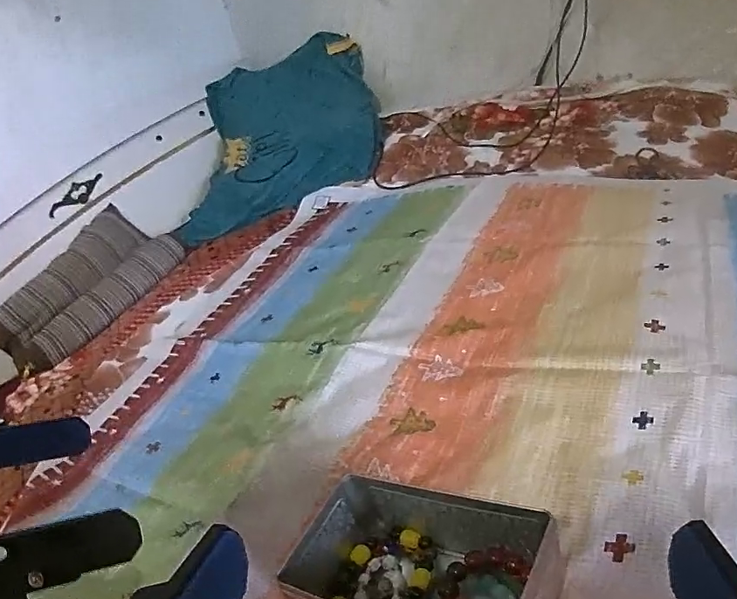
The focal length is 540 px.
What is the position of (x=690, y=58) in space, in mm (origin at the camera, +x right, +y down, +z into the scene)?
(580, -495, 825)

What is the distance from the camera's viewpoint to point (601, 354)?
43.6 centimetres

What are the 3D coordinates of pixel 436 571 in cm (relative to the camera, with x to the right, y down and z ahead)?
(4.0, 17.4, 31.2)

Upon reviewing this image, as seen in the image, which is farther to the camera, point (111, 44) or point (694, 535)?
point (111, 44)

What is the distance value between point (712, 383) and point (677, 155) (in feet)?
1.755

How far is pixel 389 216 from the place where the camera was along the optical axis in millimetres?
844

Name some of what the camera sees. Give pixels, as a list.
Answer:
- red bracelet [488, 591]

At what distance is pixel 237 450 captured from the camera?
48.4 cm

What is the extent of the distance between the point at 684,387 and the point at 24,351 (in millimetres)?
979

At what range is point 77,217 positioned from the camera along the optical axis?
3.417 ft

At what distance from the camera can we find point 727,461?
0.301m

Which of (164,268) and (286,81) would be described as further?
(286,81)

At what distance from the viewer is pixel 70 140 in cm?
103.2

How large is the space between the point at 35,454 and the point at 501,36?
1109 mm

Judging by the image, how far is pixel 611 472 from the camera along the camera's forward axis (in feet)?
1.092

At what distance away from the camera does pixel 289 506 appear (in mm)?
403

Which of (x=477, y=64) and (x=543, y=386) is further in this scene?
(x=477, y=64)

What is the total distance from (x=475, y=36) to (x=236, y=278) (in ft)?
2.334
